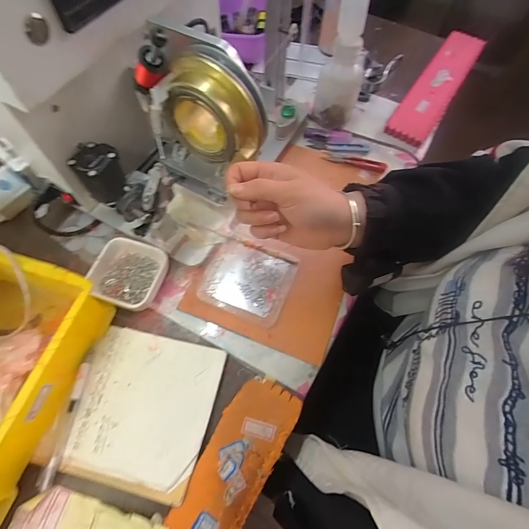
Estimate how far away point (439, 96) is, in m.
0.592
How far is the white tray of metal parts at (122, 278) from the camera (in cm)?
40.3
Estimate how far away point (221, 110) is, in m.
0.308
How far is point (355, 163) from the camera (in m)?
0.513
